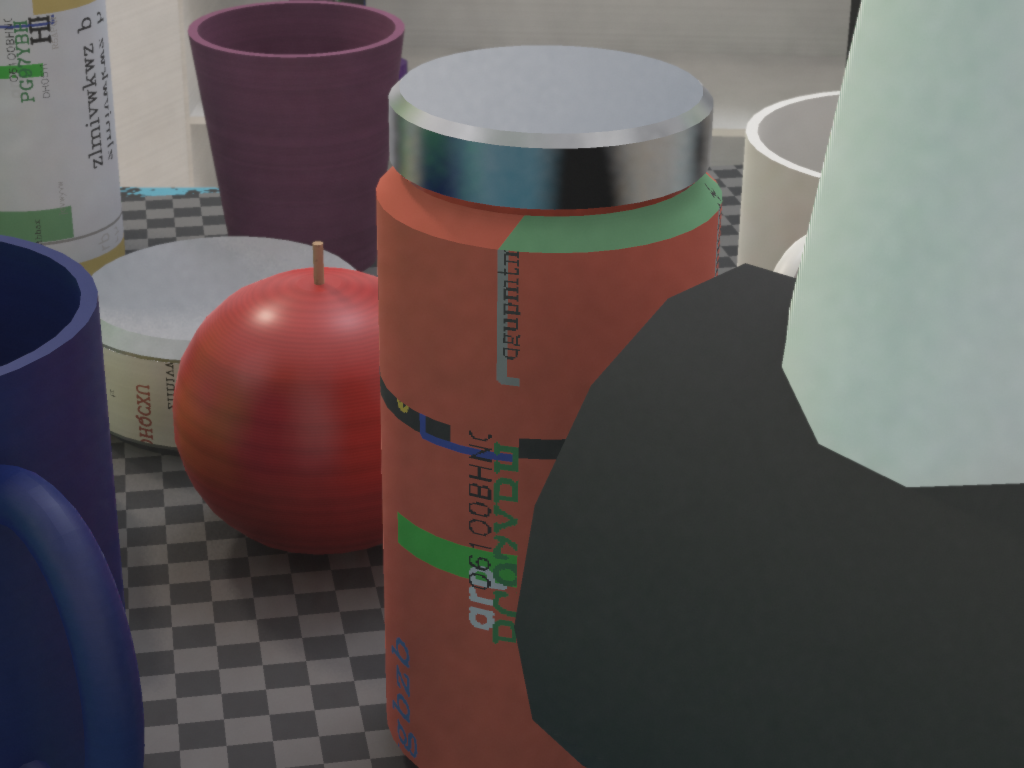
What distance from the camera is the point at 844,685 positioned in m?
0.242

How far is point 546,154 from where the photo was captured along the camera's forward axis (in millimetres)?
332

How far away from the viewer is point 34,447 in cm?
33.5

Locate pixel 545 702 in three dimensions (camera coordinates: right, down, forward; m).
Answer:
(0.005, 0.046, 0.283)

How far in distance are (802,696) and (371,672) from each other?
20.6 centimetres

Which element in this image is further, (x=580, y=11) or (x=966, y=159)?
(x=580, y=11)

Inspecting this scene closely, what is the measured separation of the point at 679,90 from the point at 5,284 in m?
0.137

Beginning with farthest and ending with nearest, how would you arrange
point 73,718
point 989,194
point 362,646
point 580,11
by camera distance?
point 580,11 > point 362,646 > point 73,718 > point 989,194

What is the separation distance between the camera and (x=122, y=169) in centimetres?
185.5

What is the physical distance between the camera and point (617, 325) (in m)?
0.345

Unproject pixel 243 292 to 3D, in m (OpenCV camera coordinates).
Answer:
(-0.065, -0.022, 0.473)

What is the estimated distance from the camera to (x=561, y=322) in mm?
343

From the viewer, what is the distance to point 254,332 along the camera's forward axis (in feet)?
1.493

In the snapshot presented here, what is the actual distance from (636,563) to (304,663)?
0.195 meters

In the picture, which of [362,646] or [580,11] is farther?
[580,11]

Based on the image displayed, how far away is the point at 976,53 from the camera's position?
0.236m

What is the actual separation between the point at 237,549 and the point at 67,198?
147 millimetres

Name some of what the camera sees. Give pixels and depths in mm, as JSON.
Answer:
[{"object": "jar", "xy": [510, 343], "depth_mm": 345}]
